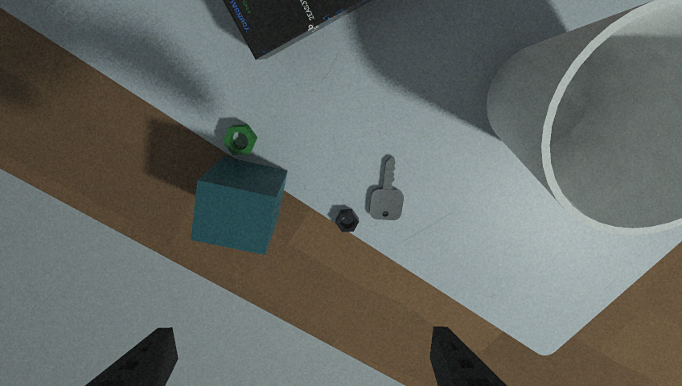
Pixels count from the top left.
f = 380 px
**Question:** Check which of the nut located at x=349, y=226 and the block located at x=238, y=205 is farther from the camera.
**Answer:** The nut.

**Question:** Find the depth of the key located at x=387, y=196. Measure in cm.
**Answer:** 23.3 centimetres.

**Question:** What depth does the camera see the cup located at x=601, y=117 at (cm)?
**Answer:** 20.4 centimetres.

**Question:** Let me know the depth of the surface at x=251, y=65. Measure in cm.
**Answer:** 20.9 centimetres.

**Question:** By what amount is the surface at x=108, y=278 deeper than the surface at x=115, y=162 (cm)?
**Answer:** 78.2 centimetres.

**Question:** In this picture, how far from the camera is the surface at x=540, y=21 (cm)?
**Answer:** 20.2 centimetres.

